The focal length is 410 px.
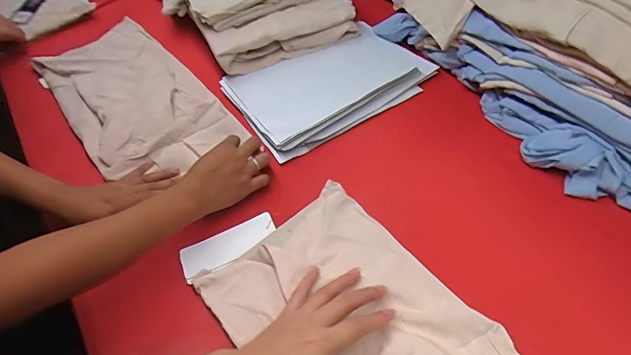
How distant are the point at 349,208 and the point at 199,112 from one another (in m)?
0.296

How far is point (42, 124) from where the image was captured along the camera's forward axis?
0.804 meters

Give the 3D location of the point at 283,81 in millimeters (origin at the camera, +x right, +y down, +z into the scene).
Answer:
(-55, -164, 698)

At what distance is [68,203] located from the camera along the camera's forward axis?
525 millimetres

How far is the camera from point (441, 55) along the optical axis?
649 millimetres

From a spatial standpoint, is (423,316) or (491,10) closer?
(423,316)

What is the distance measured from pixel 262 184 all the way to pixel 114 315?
23.5cm

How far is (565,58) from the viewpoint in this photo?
474 millimetres

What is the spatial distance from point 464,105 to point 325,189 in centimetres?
24.5

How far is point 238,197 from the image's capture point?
0.531 m

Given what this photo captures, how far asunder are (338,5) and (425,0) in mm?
150

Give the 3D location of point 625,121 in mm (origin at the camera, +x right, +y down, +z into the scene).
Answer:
(339, -61, 443)

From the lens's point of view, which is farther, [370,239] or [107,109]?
[107,109]

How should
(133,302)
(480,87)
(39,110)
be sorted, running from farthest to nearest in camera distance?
(39,110) > (480,87) > (133,302)

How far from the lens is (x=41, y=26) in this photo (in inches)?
43.07

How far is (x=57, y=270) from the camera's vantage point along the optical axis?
1.296 feet

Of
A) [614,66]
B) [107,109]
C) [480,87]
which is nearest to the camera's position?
[614,66]

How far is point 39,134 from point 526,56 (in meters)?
0.884

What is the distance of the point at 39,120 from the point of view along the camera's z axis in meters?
0.800

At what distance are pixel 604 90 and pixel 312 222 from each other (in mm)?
368

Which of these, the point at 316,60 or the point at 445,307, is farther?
the point at 316,60

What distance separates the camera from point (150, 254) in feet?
1.612

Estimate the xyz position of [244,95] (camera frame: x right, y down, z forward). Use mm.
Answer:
(-123, -142, 705)
